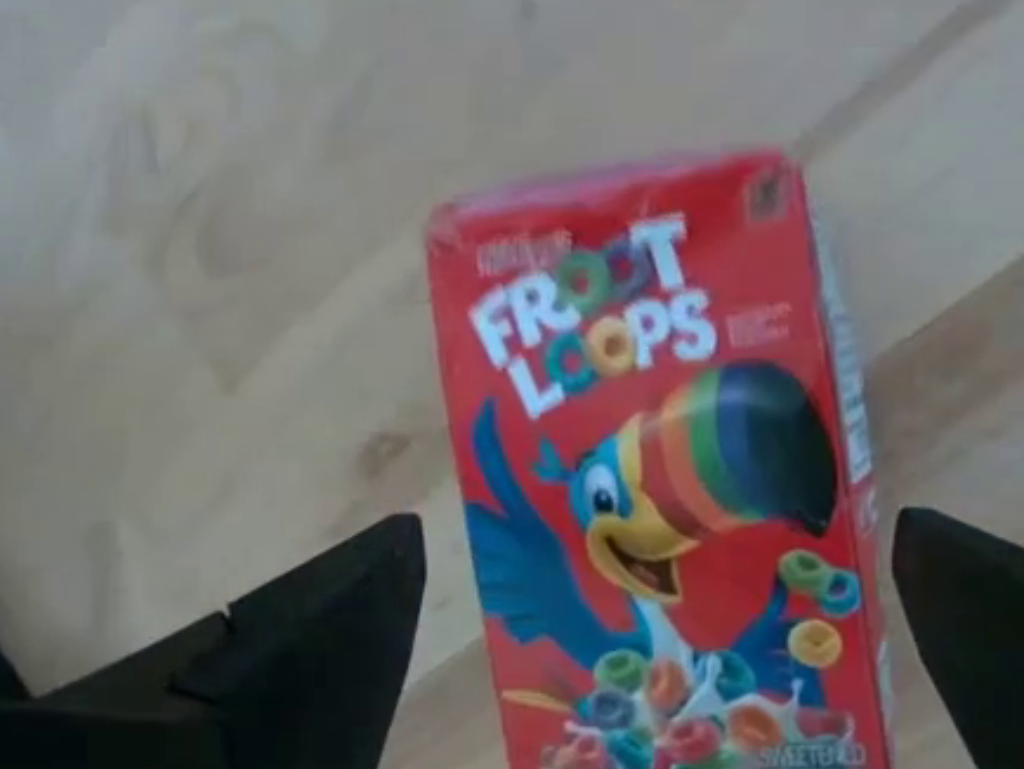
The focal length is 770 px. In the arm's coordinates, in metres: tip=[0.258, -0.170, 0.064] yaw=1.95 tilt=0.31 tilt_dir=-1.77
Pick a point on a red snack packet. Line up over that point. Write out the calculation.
Red snack packet: pixel (654, 373)
Going straight down, the gripper lands at: (690, 471)
Gap right in the picture ≈ -0.007 m
Gap up in the picture ≈ 0.019 m
Picture right, in the arm's axes = (cos(yaw), sin(yaw)) = (cos(1.95), sin(1.95)) = (-0.370, 0.929)
Picture up, in the arm's axes = (-sin(yaw), cos(yaw)) = (-0.929, -0.370)
Move = gap right × picture right + gap up × picture up = -0.007 × (-0.370, 0.929) + 0.019 × (-0.929, -0.370) = (-0.015, -0.014) m
Target = tip + move = (0.258, -0.170) + (-0.015, -0.014) = (0.243, -0.184) m
Length of the move = √((-0.015)² + (-0.014)²) = 0.021 m
Lined up to begin with (within 0.02 m)? 0.021 ≥ 0.02, so no
